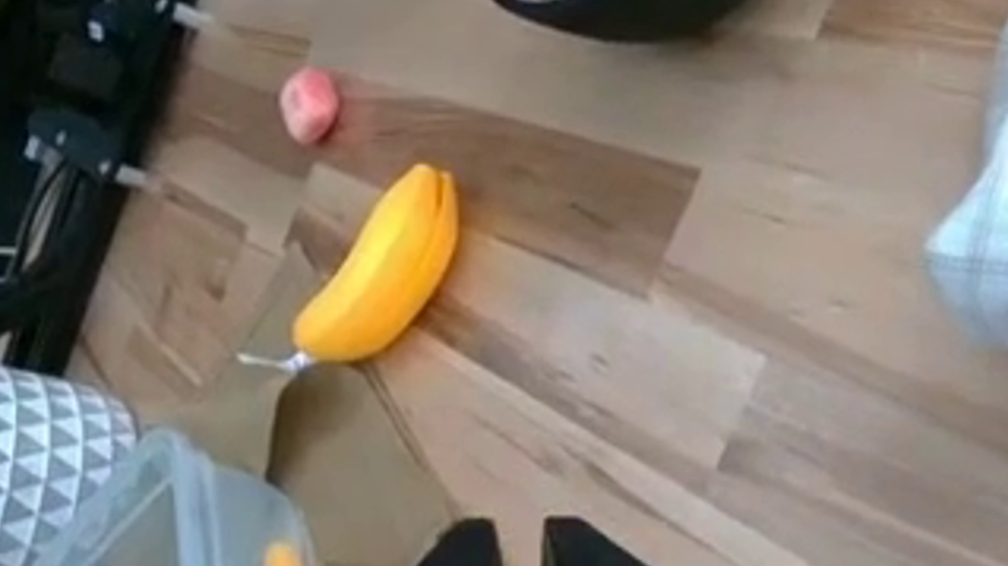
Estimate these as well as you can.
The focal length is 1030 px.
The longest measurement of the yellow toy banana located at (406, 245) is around 0.086 m.
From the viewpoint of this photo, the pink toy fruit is 0.477 m away.
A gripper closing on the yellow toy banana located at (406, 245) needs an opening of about 0.034 m.
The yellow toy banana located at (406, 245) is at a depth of 0.384 m.
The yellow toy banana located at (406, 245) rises 0.027 m from the work surface.
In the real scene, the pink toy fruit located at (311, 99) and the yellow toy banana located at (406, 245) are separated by 0.131 m, point to point.
